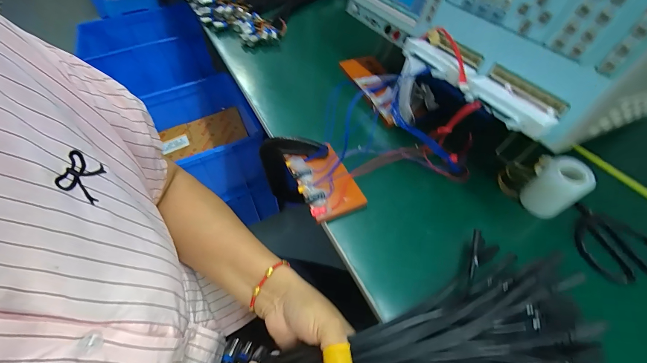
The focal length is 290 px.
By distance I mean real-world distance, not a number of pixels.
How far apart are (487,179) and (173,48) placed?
137.2 cm

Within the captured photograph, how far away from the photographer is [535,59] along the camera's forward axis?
1.002 ft

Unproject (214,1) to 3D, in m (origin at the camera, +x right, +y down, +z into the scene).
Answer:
(-0.261, -0.433, 0.689)

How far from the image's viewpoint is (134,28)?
1468 mm

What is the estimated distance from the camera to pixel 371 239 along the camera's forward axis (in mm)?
506

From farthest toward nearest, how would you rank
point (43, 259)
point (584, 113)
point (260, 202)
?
point (260, 202) → point (584, 113) → point (43, 259)

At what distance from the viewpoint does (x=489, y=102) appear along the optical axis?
0.31 m

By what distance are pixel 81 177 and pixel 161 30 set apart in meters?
1.55

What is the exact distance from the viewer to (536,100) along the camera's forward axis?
1.009 ft

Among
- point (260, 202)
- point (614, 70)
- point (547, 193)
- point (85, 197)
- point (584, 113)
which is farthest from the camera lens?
point (260, 202)

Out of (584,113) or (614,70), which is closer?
(614,70)

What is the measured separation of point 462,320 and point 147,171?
1.140 feet

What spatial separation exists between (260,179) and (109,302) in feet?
2.58

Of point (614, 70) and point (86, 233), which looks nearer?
point (86, 233)

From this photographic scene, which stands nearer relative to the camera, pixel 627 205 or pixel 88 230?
pixel 88 230

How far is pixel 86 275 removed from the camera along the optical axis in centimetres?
19.6

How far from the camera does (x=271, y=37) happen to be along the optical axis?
0.63 meters

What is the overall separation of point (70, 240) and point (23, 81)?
4.41 inches

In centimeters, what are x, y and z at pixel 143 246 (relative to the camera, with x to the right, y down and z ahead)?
(-14.8, 5.4, 23.6)

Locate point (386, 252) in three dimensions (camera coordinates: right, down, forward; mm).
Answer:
(112, 126, 507)

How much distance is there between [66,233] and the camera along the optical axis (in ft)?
0.62

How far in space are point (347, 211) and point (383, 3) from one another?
1.145 feet

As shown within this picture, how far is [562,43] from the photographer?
28.0cm
